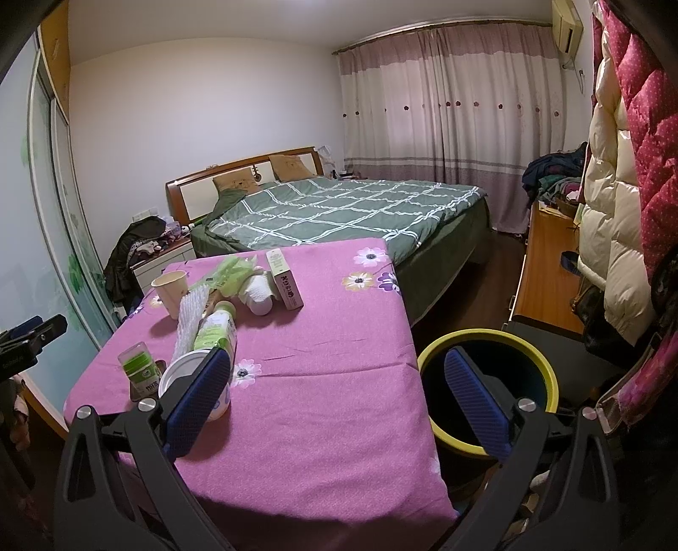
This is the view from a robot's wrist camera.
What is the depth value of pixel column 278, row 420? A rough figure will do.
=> ~25 centimetres
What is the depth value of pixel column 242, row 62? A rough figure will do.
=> ~207 centimetres
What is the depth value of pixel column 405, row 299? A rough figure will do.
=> ~103 centimetres
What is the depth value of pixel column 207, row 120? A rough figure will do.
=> ~208 centimetres
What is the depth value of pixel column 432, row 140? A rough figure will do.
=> ~265 centimetres
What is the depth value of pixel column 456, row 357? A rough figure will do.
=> ~10 centimetres
